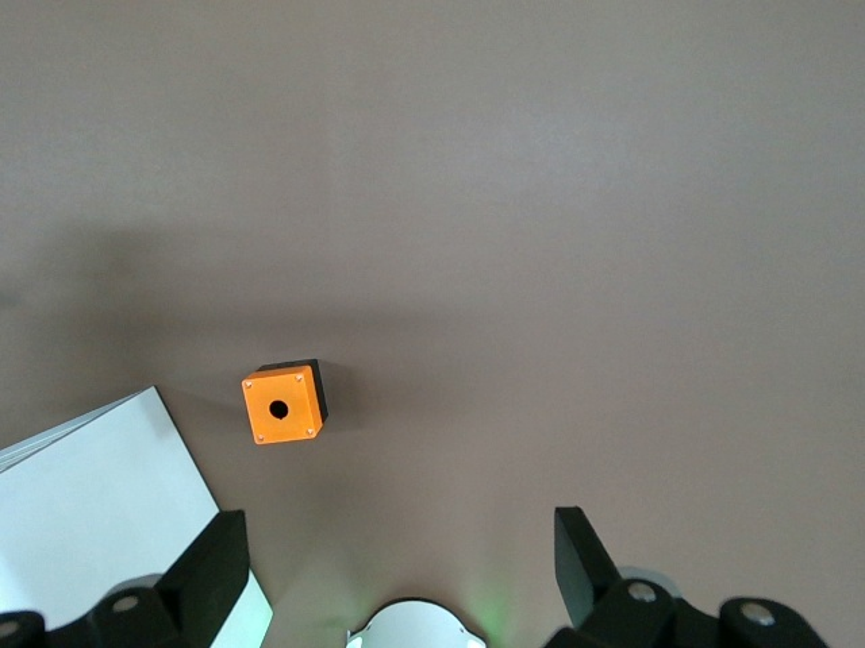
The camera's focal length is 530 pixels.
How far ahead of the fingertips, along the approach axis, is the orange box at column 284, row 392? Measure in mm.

417 mm

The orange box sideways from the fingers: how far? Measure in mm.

154 mm to the left

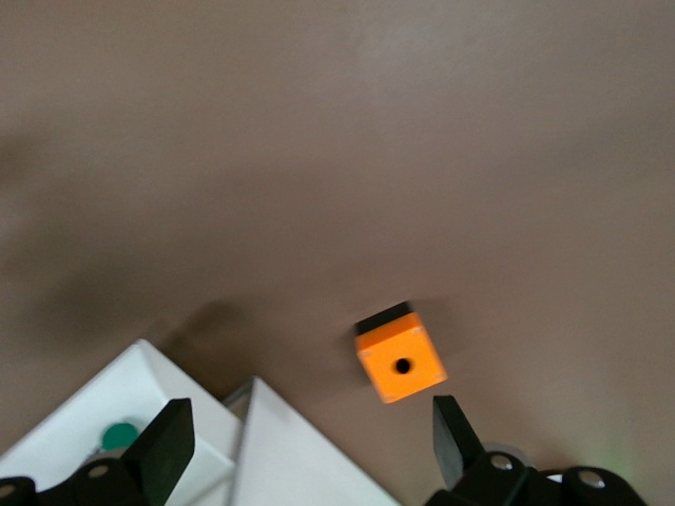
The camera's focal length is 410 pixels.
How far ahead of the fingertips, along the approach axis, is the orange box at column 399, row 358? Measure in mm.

286 mm

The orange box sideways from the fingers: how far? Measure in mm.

80 mm to the right

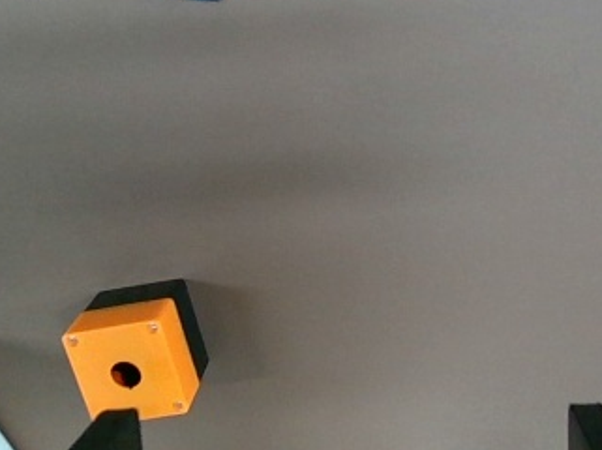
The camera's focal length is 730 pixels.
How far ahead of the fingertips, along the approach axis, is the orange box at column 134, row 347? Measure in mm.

335 mm

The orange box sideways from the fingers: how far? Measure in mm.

176 mm to the left

